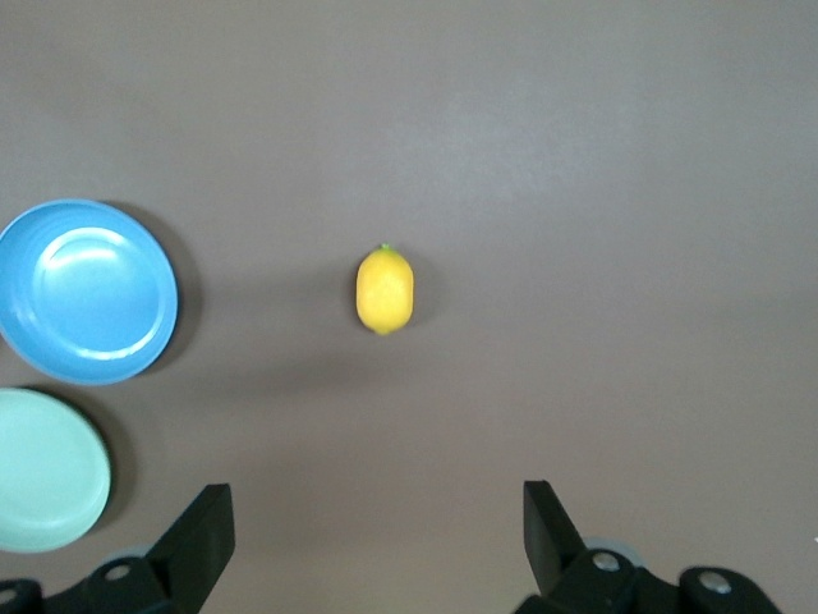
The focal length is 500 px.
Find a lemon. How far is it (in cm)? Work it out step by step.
Pixel: (386, 291)
Edges: (384, 244), (384, 334)
Span in the image = 334 - 244 = 90 px
Actual span ≈ 9.3 cm
Distance = focal length × actual span / span in the image = 500 × 9.3 / 90 = 51.7 cm
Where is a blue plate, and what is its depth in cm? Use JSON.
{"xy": [86, 291], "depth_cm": 54.4}
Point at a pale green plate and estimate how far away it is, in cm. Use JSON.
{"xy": [46, 468], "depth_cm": 57.9}
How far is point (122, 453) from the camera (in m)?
0.59
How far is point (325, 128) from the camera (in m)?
0.52
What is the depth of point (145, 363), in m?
0.54
